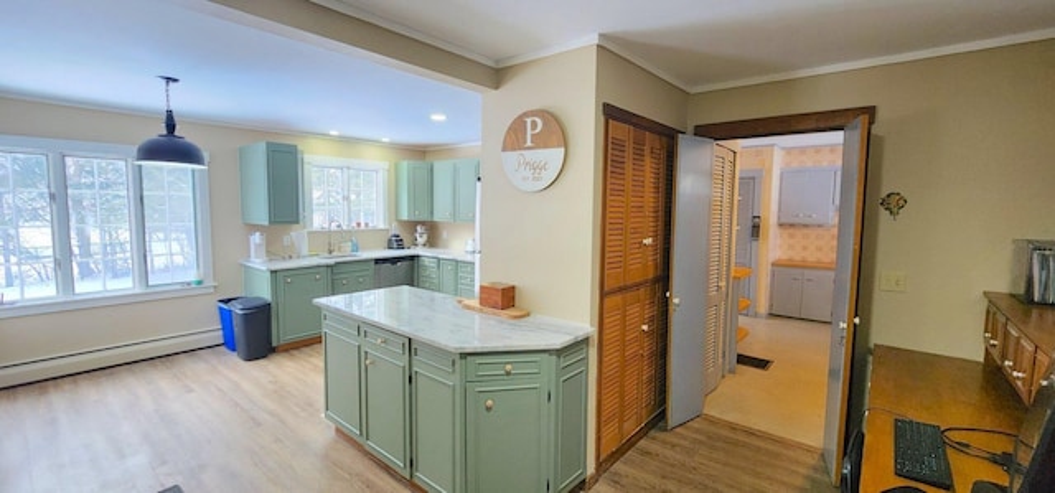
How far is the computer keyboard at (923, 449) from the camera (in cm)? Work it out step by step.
Opposite edges: (924, 422), (924, 484)
Actual size ≈ 20.3 cm
Apparent size = 484 − 422 = 62 px
Focal length ≈ 460 px
Distance = focal length × actual size / apparent size = 460 × 20.3 / 62 = 150.6 cm
